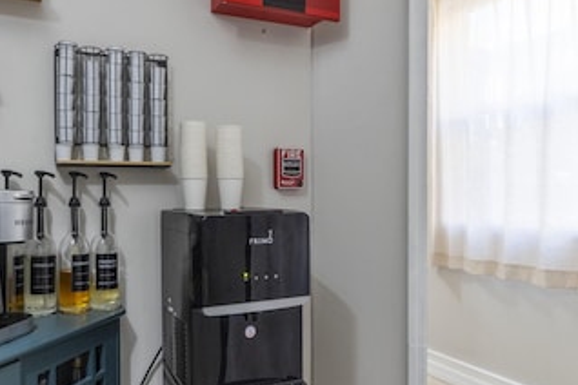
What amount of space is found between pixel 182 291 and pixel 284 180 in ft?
2.26

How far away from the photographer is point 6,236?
3.33ft

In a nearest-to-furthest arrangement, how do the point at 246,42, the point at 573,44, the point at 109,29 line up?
the point at 109,29
the point at 246,42
the point at 573,44

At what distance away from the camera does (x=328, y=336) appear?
1.84m

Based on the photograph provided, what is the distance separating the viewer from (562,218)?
2.44 meters

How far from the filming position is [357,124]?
1.82 m

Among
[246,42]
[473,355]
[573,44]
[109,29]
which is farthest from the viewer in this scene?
[473,355]

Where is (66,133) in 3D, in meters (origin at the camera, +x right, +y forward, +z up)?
(-0.69, 1.29, 0.18)

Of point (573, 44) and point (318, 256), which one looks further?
point (573, 44)

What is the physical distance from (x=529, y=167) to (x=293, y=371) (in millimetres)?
1887

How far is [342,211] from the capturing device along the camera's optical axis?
72.1 inches

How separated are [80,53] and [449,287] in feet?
8.67

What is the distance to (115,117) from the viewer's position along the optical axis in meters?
1.36

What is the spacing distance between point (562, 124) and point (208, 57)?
1823 millimetres

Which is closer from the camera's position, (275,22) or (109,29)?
(109,29)

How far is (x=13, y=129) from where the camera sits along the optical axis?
4.21 ft

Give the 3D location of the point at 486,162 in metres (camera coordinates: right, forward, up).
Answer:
(1.12, 2.80, 0.17)

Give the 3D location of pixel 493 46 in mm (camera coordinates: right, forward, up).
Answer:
(1136, 2762, 837)

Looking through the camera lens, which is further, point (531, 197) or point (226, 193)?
point (531, 197)

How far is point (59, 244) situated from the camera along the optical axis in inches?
52.9

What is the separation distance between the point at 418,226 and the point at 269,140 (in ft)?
2.12

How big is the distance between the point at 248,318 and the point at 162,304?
1.42ft

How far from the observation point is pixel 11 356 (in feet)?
2.95
